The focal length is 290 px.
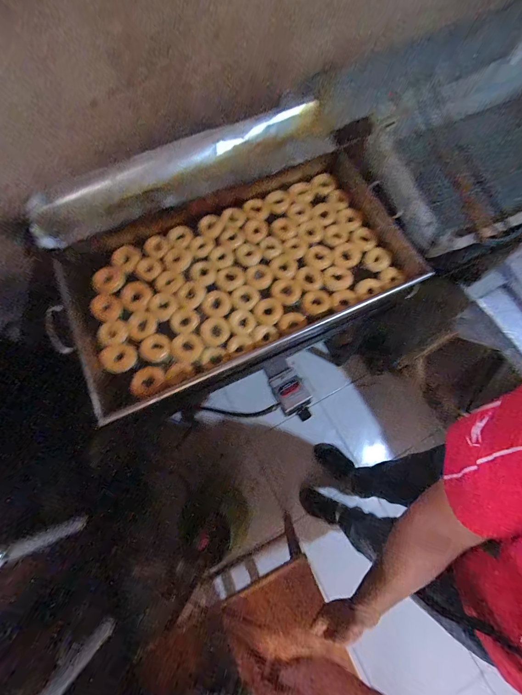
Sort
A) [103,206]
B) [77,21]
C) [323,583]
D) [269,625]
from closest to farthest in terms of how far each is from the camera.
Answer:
1. [77,21]
2. [269,625]
3. [103,206]
4. [323,583]

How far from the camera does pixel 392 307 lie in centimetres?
112.2

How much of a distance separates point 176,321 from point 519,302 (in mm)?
922

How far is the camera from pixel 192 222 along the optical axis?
861mm

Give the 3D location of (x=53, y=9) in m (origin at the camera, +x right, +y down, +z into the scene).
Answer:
(-0.396, -0.645, 0.553)

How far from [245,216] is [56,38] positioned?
20.48 inches

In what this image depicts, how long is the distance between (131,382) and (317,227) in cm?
66.2

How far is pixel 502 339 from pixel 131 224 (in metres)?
1.10

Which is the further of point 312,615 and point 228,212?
point 228,212

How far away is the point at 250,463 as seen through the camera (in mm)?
1378

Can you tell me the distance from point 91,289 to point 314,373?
107.0 cm

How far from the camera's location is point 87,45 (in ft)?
1.95

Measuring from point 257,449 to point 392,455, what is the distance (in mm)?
662

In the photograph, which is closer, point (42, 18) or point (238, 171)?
point (42, 18)

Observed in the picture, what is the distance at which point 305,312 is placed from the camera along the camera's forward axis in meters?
0.77

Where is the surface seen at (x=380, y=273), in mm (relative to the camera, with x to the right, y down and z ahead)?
(329, -203, 787)

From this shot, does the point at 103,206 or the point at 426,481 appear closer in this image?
the point at 103,206

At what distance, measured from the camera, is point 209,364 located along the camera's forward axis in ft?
2.34

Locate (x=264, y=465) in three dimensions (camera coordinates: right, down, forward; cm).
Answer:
(1.7, 56.5, 138.6)

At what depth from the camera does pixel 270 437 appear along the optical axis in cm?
142.2

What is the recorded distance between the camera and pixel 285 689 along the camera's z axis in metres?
0.36

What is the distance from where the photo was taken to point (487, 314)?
0.81 metres

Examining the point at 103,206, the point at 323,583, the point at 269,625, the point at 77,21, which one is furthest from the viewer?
the point at 323,583
